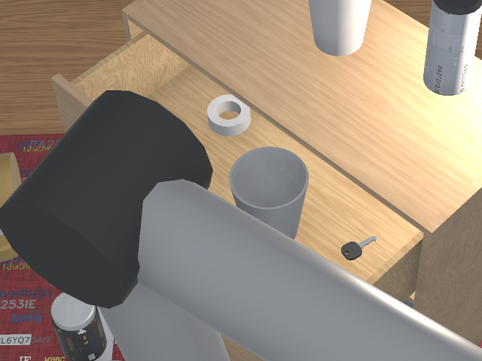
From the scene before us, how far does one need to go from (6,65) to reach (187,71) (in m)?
1.74

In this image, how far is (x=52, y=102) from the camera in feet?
9.88

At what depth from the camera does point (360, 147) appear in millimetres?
1205

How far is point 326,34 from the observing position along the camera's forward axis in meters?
1.26

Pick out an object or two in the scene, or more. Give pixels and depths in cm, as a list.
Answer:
- key [355, 248]: 128.7 cm

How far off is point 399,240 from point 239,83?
265mm

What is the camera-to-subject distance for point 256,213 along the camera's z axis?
1.22 meters

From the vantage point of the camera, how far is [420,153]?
119.5 centimetres

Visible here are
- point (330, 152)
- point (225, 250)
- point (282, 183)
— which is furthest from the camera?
point (282, 183)

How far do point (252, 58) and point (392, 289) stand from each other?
321 millimetres

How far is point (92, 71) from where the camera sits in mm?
1347

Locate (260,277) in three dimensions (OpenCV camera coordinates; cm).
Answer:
(1.2, 6.3, 70.9)

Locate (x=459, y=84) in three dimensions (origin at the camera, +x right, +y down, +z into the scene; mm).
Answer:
(245, -108, 1228)

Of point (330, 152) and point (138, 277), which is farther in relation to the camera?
point (330, 152)

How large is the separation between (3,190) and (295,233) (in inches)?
19.40

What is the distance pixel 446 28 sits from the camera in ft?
3.81

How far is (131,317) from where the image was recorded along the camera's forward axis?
807mm
